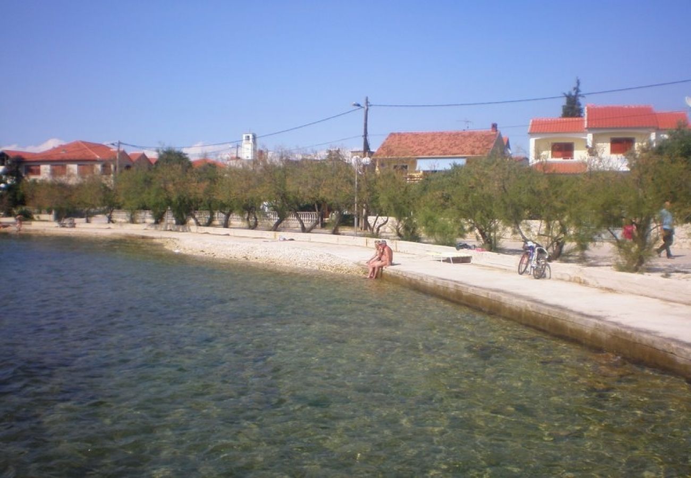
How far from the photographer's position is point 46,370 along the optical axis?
11711 mm

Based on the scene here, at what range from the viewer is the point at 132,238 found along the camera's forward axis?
143 ft

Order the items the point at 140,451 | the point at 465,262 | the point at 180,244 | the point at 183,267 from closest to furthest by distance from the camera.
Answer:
the point at 140,451
the point at 465,262
the point at 183,267
the point at 180,244

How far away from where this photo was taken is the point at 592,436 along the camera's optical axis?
342 inches

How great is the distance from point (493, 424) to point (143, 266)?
21995mm

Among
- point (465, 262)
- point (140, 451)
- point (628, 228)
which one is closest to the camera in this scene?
point (140, 451)

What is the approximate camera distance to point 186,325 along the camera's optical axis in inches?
621

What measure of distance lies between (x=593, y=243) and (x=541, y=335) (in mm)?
8472

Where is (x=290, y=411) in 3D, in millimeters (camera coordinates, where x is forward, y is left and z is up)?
(9625, 801, -2518)

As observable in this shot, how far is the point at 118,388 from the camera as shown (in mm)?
10703

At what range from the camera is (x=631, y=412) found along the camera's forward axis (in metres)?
9.56

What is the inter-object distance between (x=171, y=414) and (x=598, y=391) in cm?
658

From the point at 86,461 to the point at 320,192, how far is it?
2868 centimetres

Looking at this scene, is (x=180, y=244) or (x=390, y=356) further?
(x=180, y=244)

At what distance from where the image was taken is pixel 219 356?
12.8 metres

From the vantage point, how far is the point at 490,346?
13.4 m

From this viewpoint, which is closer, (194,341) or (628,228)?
(194,341)

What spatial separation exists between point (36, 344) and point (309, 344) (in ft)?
18.5

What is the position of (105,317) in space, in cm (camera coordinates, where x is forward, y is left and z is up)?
(1677, 608, -200)

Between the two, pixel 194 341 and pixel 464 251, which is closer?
pixel 194 341

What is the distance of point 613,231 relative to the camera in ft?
63.7

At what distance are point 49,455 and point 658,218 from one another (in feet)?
52.8

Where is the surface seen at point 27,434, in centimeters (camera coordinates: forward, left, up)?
(878, 422, -259)
